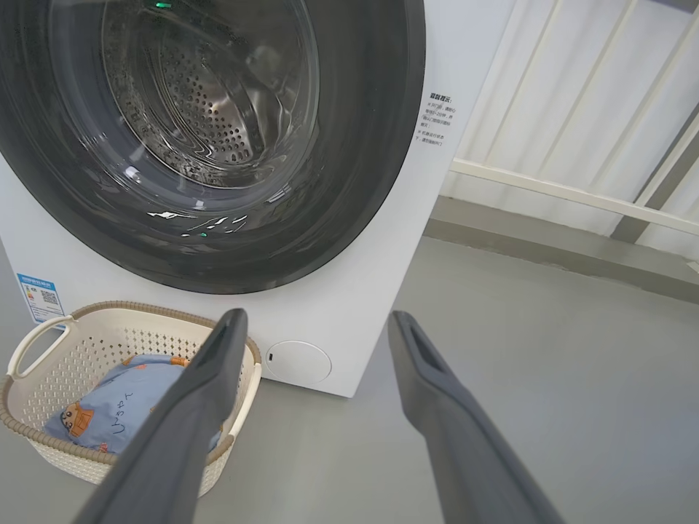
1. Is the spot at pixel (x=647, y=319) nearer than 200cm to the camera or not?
yep
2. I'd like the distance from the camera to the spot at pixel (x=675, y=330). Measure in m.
Depth: 1.099m.
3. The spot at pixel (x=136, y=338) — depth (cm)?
I'd estimate 51.9cm.
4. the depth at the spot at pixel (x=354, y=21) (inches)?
Its depth is about 11.6in.
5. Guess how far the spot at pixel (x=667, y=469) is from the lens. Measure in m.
It's roughly 0.670m from the lens.
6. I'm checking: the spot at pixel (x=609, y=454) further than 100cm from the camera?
nope
